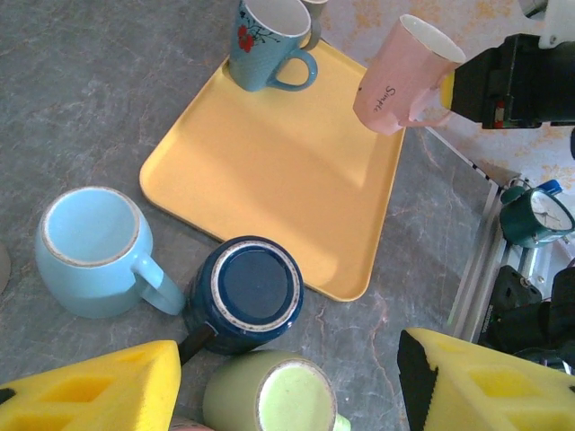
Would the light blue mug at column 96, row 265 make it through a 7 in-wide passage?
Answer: yes
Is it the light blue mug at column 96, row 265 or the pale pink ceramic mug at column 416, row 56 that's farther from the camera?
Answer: pale pink ceramic mug
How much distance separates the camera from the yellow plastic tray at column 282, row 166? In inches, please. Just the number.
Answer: 17.0
